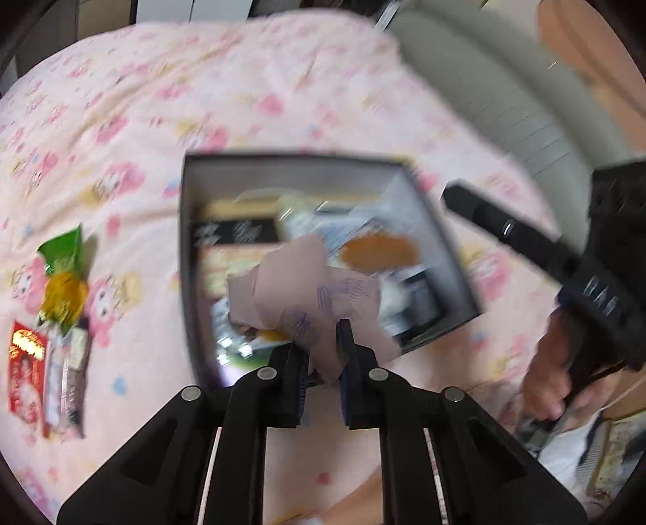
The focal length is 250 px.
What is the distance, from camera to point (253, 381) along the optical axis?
7.5 cm

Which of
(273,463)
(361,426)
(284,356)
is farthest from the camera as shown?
(273,463)

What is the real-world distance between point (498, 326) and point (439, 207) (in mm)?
230

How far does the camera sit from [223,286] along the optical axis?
0.763ft

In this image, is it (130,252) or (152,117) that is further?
(152,117)

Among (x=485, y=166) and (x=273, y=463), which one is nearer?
(x=273, y=463)

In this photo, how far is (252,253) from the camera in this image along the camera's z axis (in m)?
0.258

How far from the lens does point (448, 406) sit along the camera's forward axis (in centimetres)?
6.0

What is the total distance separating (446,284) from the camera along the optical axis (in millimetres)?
292

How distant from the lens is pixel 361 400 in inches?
2.76

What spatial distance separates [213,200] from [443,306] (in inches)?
12.93

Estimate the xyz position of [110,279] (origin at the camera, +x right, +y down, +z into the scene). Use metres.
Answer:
(-0.249, 0.018, 0.216)

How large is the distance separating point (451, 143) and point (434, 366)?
472 millimetres

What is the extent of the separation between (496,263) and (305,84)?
1.794ft

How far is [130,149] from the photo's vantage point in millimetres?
278

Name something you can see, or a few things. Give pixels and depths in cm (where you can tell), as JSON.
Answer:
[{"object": "crumpled beige printed cloth", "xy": [303, 287], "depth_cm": 12.1}, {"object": "grey padded headboard", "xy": [505, 89]}, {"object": "red packet", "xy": [26, 372]}, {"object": "silver wrapper", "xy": [67, 388]}, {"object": "dark open box", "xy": [190, 259]}, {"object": "pink patterned bedspread", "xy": [133, 101]}]

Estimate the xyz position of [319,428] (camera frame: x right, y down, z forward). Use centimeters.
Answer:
(-0.1, 18.0, 22.8)

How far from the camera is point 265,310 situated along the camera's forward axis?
0.113 meters
